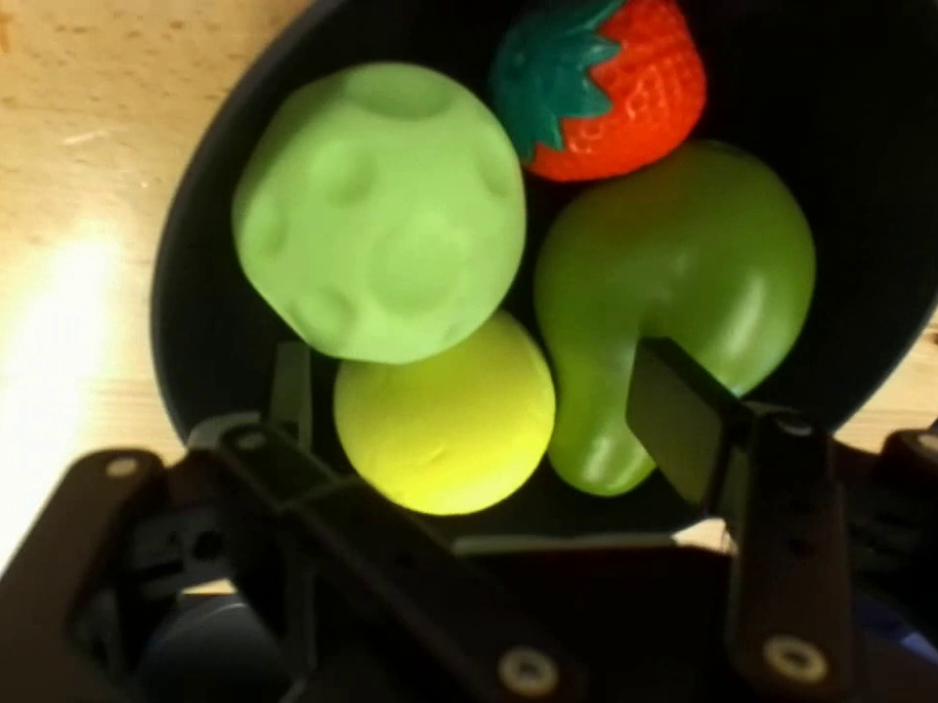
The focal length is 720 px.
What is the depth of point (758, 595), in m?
0.07
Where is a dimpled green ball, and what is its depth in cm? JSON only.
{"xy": [381, 209], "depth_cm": 13.0}
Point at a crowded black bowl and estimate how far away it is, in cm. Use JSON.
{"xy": [869, 117], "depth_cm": 15.8}
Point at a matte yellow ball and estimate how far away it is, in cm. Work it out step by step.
Pixel: (445, 425)
Edge pixels: (346, 457), (554, 389)
Size in pixels = sqrt((554 - 346)^2 + (457 - 389)^2) = 219 px
Physical size: about 5.4 cm
Distance = focal length * physical size / size in pixels = 720 * 5.4 / 219 = 17.8 cm
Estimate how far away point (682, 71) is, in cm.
13.9
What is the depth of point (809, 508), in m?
0.09
